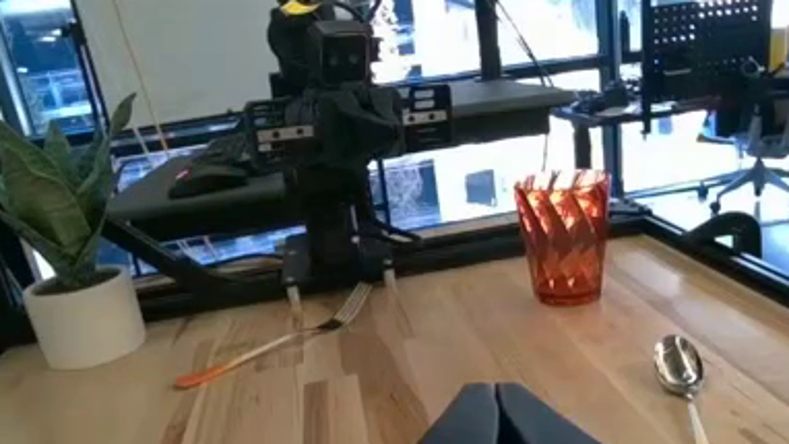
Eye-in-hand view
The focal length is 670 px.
Which side edge, right or left, could the spoon at 678,362 reach only after the longer sideways trip?
Left.
Is the spoon at 678,362 the wrong answer to 'which is more to the right in this image, the spoon at 678,362 or the cup at 558,197?'
No.
If the camera panned right, would the cup at 558,197's distance from the centre of the view grow?
No.
